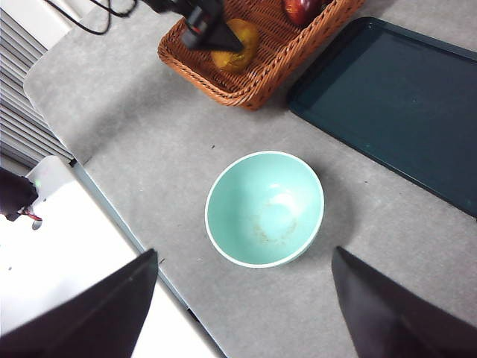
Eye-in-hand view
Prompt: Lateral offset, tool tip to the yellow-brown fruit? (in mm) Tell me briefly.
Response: Around 6 mm to the right.

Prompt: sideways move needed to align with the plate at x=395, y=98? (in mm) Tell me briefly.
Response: My estimate is 169 mm to the right.

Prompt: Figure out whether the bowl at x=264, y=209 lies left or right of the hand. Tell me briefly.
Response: That's right.

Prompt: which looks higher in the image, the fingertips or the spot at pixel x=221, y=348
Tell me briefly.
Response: In the image, the fingertips appear higher than the spot at pixel x=221, y=348.

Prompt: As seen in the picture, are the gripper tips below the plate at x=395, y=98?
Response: Yes.

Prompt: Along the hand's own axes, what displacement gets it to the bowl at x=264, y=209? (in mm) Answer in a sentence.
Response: The gripper should go 23 mm to the right, 98 mm down and 235 mm forward.

